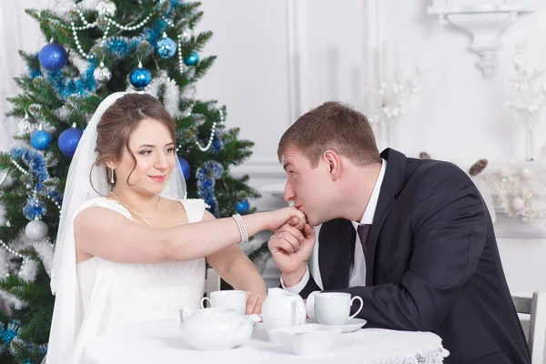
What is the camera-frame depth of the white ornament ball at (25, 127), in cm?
334.4
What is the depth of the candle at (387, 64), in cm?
392.4
